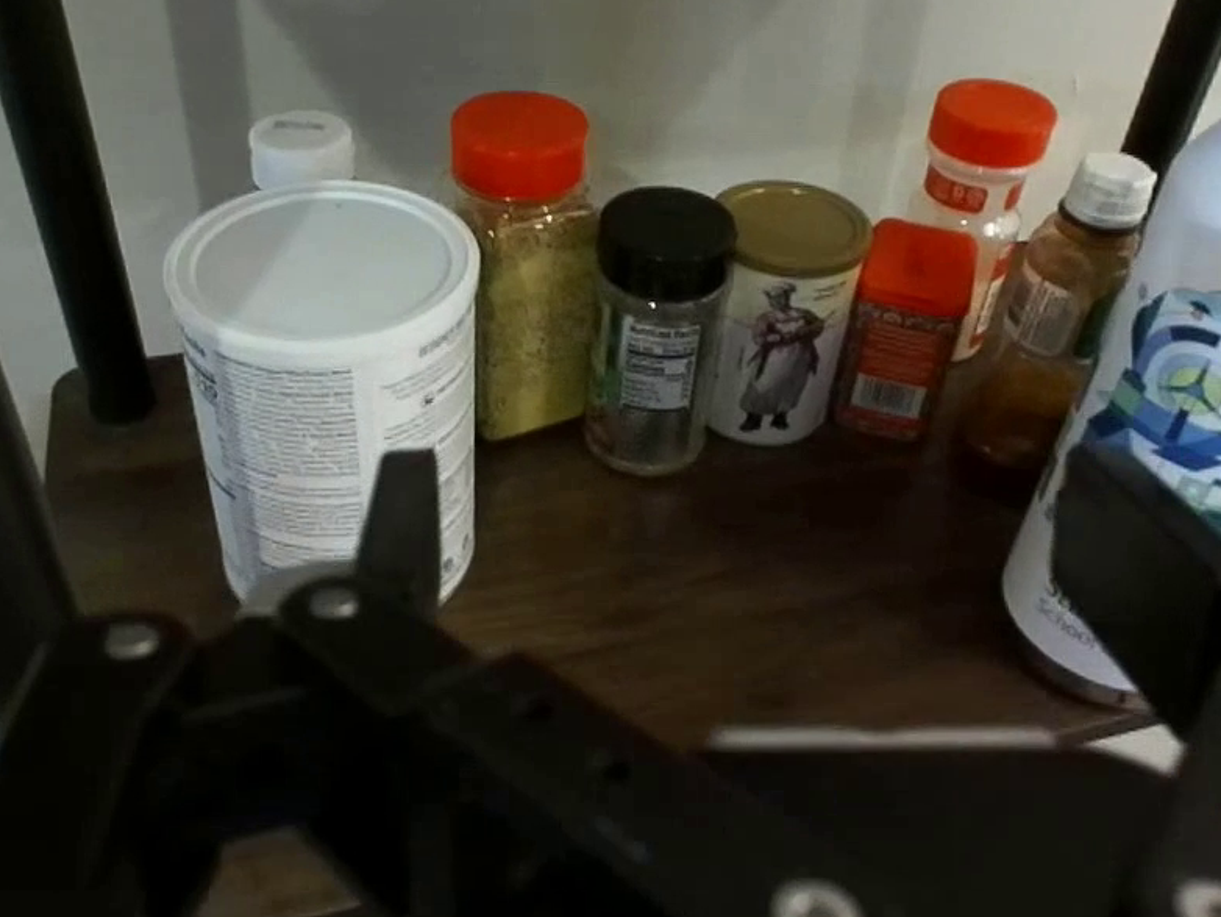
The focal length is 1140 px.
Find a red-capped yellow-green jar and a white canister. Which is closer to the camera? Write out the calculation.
Red-capped yellow-green jar: pixel (534, 300), depth ≈ 47.6 cm
White canister: pixel (317, 441), depth ≈ 36.6 cm
Comparison: 36.6 < 47.6
Closer: white canister
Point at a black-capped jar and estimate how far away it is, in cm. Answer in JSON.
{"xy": [656, 356], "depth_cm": 46.4}
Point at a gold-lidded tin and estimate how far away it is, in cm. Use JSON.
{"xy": [786, 339], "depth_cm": 48.7}
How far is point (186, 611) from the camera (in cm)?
44.2
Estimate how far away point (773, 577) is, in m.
0.470
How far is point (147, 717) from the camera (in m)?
0.097
